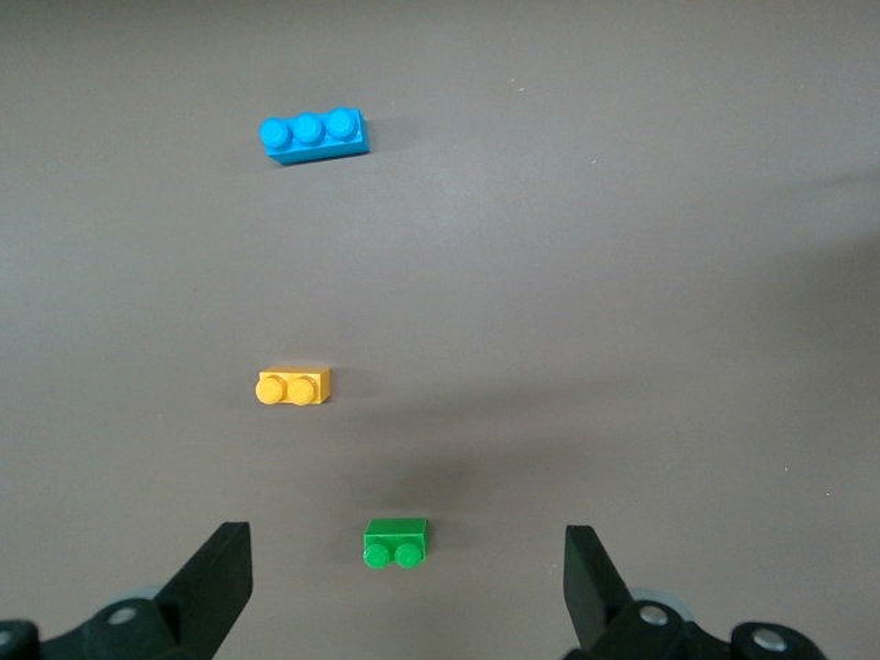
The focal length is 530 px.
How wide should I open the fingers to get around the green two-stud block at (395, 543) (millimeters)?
65 millimeters.
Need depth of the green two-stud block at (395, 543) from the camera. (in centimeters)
54.4 centimeters.
